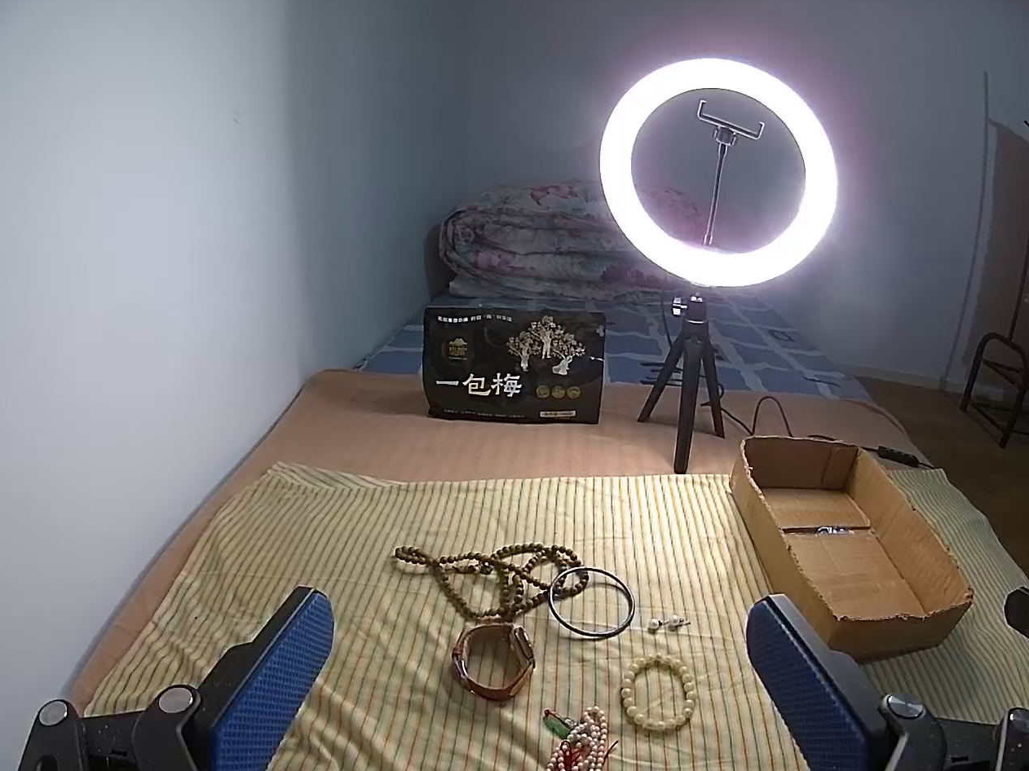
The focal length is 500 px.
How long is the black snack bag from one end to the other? 0.231 m
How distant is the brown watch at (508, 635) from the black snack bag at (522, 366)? 0.373 m
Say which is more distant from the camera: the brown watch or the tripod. The tripod
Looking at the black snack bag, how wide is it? 0.145 m
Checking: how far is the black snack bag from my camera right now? 0.636 m
